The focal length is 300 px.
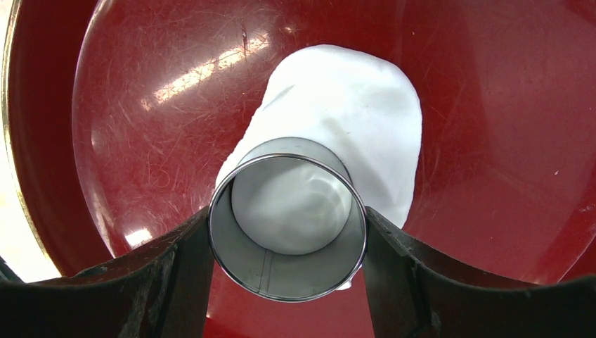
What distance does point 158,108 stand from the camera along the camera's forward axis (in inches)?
6.33

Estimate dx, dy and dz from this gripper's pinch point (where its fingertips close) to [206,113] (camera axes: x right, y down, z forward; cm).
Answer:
(-4.5, -5.1, 1.3)

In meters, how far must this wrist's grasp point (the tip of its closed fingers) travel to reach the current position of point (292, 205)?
0.005

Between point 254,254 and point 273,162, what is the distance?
48 mm

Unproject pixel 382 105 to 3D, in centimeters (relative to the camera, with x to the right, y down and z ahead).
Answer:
(3.6, -2.8, 12.9)

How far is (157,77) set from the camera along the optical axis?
0.156 metres

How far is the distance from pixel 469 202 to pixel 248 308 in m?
0.157

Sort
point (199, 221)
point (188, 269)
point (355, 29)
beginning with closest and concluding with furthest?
point (188, 269), point (199, 221), point (355, 29)

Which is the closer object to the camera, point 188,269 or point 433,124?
point 188,269

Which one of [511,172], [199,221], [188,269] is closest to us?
[188,269]

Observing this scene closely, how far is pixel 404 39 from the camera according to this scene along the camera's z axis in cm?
14.9

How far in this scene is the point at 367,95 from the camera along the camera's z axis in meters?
0.127

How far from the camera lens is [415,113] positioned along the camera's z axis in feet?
0.435

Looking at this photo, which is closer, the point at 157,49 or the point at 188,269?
the point at 188,269

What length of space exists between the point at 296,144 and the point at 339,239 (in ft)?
0.170

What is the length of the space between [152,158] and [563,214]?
0.243 m

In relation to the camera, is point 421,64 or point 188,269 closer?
point 188,269

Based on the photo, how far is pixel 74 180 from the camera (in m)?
0.168

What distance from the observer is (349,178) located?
0.457 ft

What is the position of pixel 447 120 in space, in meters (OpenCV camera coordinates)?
(0.080, -0.027, 0.162)

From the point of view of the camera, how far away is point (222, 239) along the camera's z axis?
0.444ft

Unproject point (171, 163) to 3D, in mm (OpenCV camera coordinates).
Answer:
(-72, -4, 172)

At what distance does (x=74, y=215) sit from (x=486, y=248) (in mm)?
243

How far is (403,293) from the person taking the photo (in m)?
0.084

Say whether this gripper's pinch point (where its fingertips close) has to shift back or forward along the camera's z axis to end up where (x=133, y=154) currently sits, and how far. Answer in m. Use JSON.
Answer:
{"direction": "forward", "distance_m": 0.021}

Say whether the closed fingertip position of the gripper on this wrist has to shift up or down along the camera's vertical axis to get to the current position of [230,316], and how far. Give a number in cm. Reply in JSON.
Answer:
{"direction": "down", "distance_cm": 8.0}

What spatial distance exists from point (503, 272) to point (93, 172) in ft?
0.845
